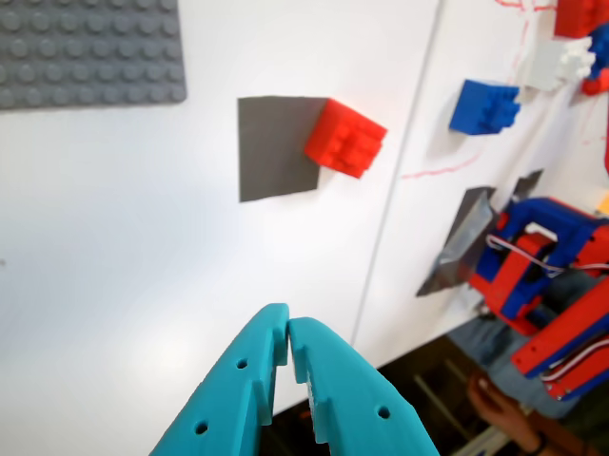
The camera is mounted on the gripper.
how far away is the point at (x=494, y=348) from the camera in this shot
560 mm
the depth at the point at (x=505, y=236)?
310 mm
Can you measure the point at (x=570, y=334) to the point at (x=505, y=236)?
93 mm
